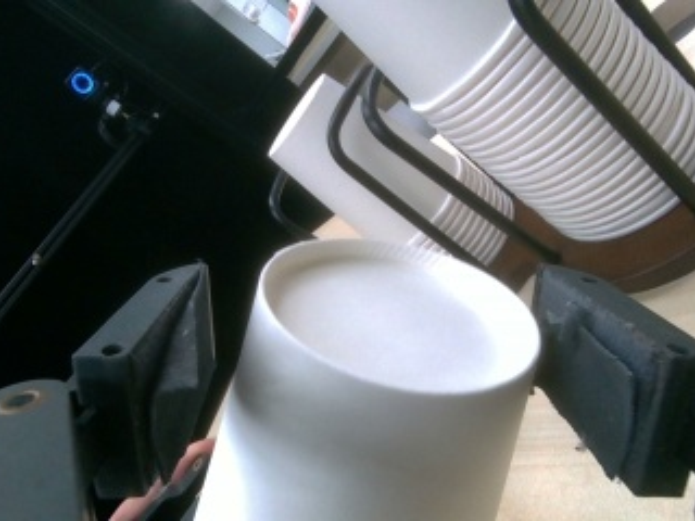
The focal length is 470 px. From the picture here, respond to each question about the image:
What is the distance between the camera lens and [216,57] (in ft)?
3.69

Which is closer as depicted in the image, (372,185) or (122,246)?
(372,185)

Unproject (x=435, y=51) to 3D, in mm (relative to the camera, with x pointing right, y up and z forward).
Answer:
(30, 73, 165)

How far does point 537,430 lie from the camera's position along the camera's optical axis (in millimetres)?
200

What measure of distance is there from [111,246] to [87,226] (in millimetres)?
62

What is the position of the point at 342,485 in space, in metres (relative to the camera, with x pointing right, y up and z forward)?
(-0.001, -0.035, 0.073)

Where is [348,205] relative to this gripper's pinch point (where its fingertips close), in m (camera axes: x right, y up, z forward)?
(-0.004, 0.037, 0.147)

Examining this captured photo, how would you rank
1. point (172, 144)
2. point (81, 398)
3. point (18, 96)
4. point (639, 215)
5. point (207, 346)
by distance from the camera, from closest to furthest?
point (81, 398) → point (207, 346) → point (639, 215) → point (18, 96) → point (172, 144)

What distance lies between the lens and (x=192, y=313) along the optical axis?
86 millimetres

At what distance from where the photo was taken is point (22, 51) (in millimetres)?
917

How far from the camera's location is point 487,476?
8.0 cm

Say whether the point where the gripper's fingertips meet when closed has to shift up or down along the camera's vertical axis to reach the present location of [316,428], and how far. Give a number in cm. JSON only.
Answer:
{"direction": "down", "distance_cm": 1.9}

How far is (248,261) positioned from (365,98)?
3.315 feet

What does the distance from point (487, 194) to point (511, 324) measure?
0.19 meters

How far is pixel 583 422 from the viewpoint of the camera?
0.09 metres

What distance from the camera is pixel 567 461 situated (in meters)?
0.18

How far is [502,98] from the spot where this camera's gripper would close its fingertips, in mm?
99

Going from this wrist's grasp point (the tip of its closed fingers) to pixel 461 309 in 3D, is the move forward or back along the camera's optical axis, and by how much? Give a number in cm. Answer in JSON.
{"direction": "back", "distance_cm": 1.9}

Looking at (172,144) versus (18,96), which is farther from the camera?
(172,144)

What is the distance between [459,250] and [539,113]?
0.09 metres

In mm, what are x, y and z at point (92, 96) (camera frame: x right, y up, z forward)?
(-551, 354, 990)

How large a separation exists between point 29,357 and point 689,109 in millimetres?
1081

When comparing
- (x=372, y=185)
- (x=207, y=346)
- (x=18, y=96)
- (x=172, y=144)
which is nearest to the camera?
(x=207, y=346)

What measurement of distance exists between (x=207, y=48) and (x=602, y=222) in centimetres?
112.9

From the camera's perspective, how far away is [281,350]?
0.237 ft

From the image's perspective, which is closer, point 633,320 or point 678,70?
point 633,320

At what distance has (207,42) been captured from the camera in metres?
1.11
